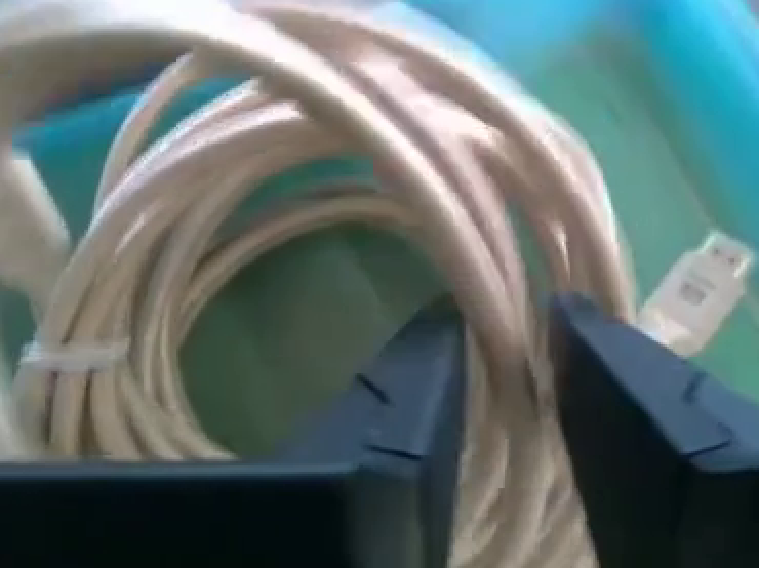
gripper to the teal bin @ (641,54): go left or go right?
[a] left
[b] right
b
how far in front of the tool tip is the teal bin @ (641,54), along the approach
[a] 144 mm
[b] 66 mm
a
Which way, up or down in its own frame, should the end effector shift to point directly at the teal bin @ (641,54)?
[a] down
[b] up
b
